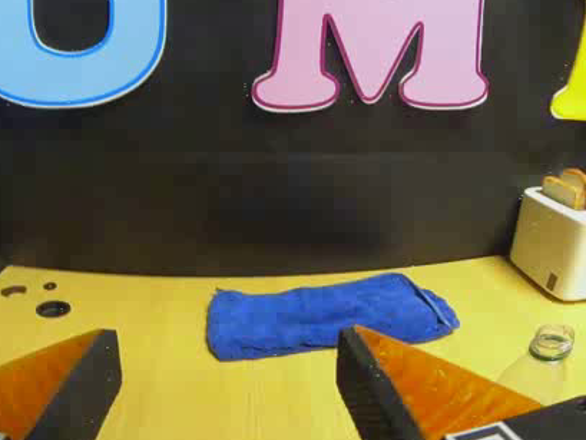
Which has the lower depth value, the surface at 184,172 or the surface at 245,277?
surface at 184,172
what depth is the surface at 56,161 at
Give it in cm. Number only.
57.8
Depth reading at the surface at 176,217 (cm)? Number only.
66.4
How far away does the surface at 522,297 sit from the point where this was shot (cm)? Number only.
68.6
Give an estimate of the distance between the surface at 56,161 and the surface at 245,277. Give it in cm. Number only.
37.0
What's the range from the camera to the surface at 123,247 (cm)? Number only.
69.0
